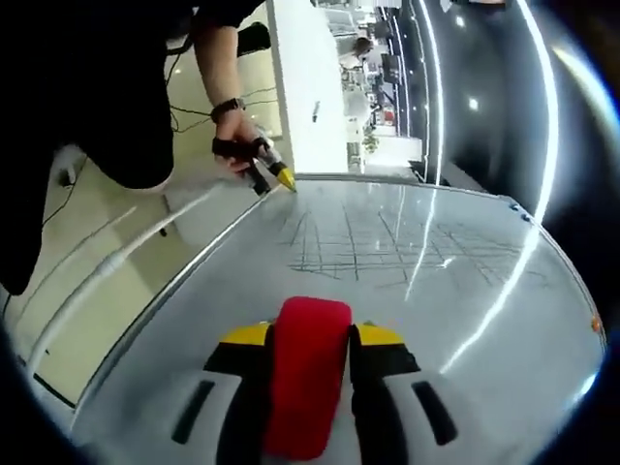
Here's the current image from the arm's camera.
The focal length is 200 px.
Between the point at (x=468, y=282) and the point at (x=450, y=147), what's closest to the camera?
Checking the point at (x=468, y=282) against the point at (x=450, y=147), the one with less depth is the point at (x=468, y=282).
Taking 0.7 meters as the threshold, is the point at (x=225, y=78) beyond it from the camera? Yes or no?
No.
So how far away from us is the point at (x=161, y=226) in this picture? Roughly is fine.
Along the camera's viewing axis, the point at (x=161, y=226) is 0.36 meters out.
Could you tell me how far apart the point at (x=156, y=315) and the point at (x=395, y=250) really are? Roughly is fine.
The vector from the point at (x=156, y=315) to the point at (x=395, y=250) has a length of 0.26 meters.
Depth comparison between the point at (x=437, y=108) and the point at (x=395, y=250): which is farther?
When the point at (x=437, y=108) and the point at (x=395, y=250) are compared by camera distance, the farther is the point at (x=437, y=108).
